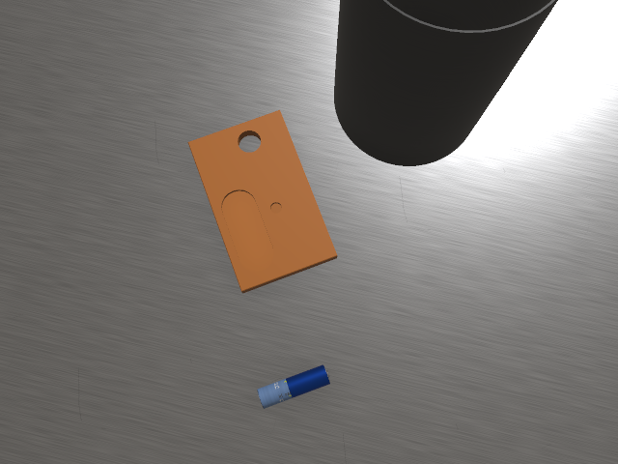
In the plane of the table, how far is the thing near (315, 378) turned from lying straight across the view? approximately 20 degrees
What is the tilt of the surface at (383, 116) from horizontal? approximately 89 degrees
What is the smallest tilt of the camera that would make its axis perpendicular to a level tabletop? approximately 13 degrees
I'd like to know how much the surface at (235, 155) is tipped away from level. approximately 0 degrees
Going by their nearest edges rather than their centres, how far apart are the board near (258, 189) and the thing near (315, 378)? approximately 2.7 inches
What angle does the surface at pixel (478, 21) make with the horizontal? approximately 89 degrees
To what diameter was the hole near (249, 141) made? approximately 0.7 inches
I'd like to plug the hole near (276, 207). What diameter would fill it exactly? approximately 0.3 inches
